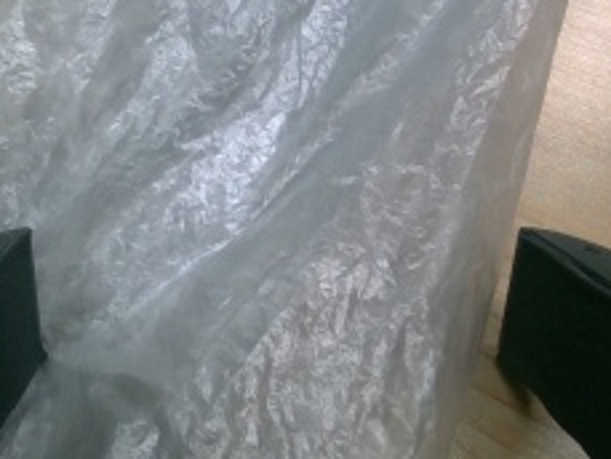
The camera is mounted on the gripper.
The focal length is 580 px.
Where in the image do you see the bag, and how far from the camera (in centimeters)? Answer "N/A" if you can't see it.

column 193, row 172, 11.7 centimeters

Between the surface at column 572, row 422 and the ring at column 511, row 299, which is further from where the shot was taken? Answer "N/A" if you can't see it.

N/A

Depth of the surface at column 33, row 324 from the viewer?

8.1 centimeters

